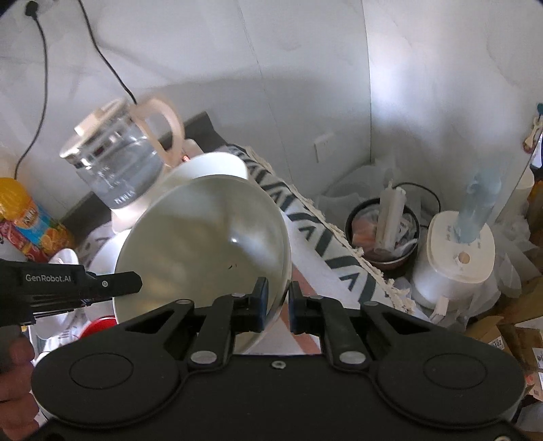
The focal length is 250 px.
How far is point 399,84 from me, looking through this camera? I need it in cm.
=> 62.7 centimetres
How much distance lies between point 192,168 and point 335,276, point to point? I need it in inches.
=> 10.1 inches
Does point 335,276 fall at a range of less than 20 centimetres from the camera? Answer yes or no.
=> no
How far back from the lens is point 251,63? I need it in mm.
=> 504 millimetres
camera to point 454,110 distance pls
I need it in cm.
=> 51.4 centimetres
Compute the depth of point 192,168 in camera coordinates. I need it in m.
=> 0.362 metres
